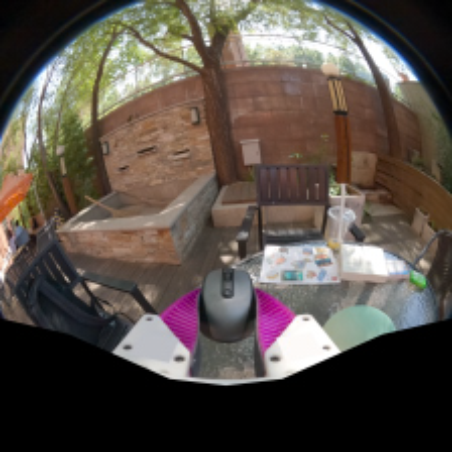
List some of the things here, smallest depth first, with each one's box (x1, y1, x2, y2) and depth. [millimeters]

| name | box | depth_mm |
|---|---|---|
| white book | [339, 244, 387, 282] | 354 |
| sticker sheet | [260, 244, 341, 285] | 434 |
| clear plastic cup | [327, 206, 355, 250] | 455 |
| dark wooden chair | [236, 165, 329, 258] | 1058 |
| wooden lamp post | [321, 63, 351, 240] | 1536 |

